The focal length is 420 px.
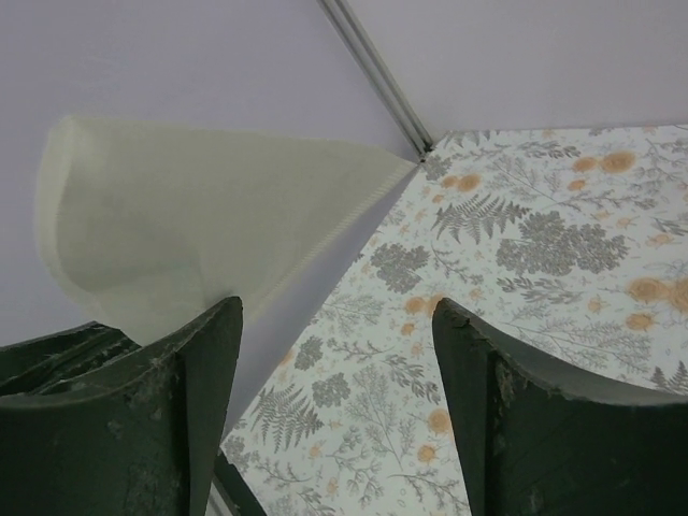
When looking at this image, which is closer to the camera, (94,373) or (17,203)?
(94,373)

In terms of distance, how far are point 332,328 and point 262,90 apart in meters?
0.396

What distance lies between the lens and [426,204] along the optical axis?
735mm

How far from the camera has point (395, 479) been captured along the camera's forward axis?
47.7 cm

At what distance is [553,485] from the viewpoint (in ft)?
0.227

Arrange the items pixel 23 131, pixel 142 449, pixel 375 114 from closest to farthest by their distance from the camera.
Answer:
1. pixel 142 449
2. pixel 23 131
3. pixel 375 114

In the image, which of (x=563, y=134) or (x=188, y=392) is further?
(x=563, y=134)

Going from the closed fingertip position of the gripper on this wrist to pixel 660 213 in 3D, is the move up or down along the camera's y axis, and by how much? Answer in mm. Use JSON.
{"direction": "up", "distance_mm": 71}

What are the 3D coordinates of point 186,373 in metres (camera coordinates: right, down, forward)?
(-0.036, 0.026, 0.096)

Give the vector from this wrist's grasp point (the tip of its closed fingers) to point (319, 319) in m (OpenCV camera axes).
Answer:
(-0.036, 0.085, 0.569)

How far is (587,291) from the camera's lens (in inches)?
18.70

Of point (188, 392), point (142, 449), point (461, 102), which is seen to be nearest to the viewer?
point (142, 449)

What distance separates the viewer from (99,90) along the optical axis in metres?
0.536

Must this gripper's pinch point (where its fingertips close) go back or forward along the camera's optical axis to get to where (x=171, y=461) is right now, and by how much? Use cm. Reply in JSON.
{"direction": "back", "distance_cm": 6.1}

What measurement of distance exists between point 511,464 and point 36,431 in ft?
0.268

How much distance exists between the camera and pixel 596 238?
508mm

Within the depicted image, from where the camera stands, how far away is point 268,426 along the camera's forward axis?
2.106 feet

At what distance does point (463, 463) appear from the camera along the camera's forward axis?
11.7 cm

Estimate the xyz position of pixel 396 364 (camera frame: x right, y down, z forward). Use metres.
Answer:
(0.073, 0.143, 0.571)

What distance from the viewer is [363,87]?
0.778 metres

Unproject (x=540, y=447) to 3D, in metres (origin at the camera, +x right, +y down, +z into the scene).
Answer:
(0.034, 0.032, 0.072)

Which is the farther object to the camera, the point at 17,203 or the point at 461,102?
the point at 461,102

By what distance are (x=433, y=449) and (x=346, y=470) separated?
0.118 metres

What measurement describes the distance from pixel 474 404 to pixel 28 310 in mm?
613

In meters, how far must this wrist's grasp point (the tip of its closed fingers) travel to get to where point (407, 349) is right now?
0.448

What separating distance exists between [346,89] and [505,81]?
0.270 m

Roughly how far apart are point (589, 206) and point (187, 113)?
0.566 m
